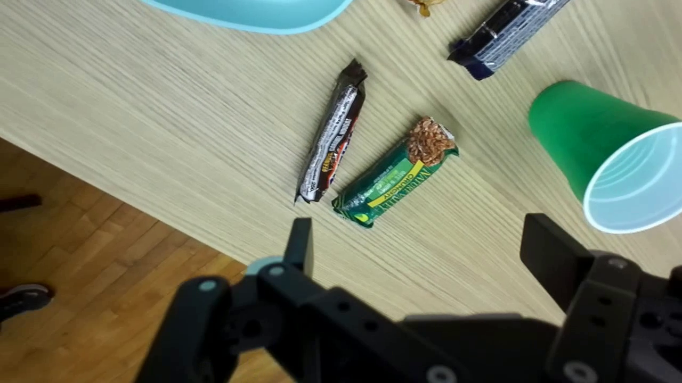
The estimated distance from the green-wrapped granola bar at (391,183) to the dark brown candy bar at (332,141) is 0.071 m.
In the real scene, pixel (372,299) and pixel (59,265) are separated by 1.351 m, point to point.
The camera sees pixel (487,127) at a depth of 0.360 m.
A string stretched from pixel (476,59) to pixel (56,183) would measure 1.294 m.
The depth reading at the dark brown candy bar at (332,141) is 0.324 m.
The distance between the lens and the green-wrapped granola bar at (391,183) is 0.357 m.
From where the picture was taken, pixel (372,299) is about 0.491 m away.
